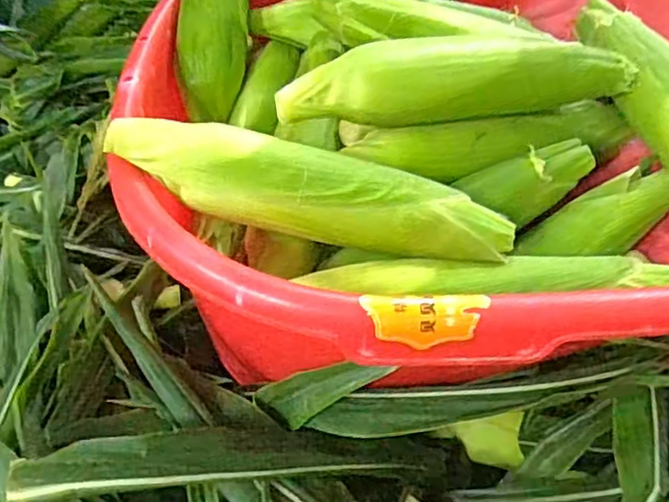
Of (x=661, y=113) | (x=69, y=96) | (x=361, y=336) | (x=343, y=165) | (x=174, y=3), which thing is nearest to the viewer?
(x=361, y=336)

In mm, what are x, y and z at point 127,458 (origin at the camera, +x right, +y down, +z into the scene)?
(-114, 114, 352)

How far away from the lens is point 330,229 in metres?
0.373

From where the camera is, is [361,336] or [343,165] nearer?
[361,336]

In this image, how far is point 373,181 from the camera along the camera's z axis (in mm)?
367

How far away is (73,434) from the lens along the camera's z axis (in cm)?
44.5

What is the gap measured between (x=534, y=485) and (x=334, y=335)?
0.242 meters

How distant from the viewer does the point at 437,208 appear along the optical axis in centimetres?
36.7

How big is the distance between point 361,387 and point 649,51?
31.0cm

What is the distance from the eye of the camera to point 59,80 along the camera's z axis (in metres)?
0.636

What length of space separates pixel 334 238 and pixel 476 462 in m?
0.253

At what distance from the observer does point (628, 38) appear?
471 mm

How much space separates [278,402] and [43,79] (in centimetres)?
43.1

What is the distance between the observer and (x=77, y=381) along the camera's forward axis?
1.530 ft

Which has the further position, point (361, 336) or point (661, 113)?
point (661, 113)

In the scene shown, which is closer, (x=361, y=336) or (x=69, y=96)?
(x=361, y=336)

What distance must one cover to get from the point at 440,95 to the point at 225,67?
190mm

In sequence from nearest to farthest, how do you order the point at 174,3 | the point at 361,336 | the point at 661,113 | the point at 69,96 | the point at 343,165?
the point at 361,336 → the point at 343,165 → the point at 661,113 → the point at 174,3 → the point at 69,96

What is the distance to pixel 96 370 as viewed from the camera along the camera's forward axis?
0.477 m

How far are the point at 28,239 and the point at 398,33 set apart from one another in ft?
1.189

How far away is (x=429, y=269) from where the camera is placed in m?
0.372

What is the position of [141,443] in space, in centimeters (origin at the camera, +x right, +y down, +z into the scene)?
(-10.8, 10.7, 35.5)

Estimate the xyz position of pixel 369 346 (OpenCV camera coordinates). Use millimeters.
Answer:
(18, 48, 321)
